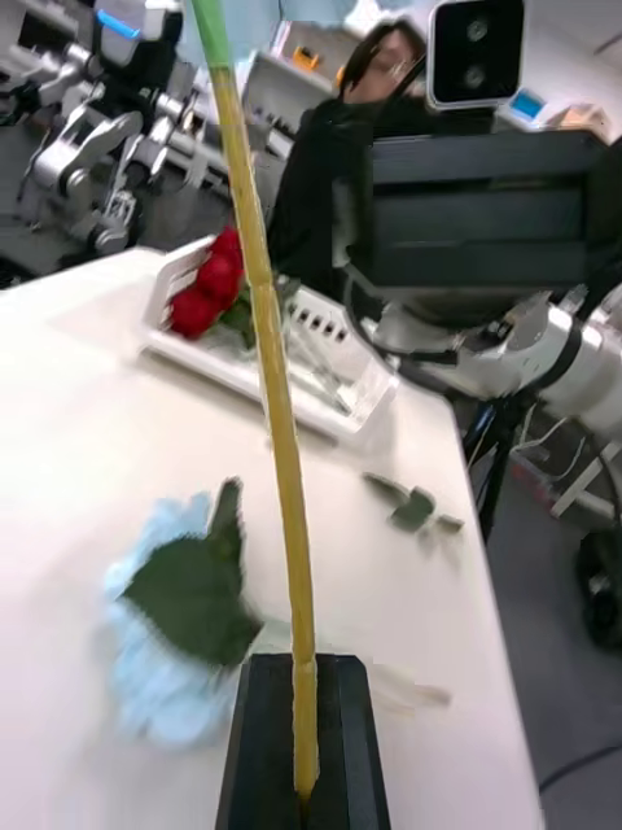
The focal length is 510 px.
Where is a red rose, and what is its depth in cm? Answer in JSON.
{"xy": [191, 313], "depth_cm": 73.7}
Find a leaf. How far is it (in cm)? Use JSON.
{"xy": [420, 506], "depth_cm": 67.4}
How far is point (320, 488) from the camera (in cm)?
62.4
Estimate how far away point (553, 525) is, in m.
2.572
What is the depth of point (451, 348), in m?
0.315
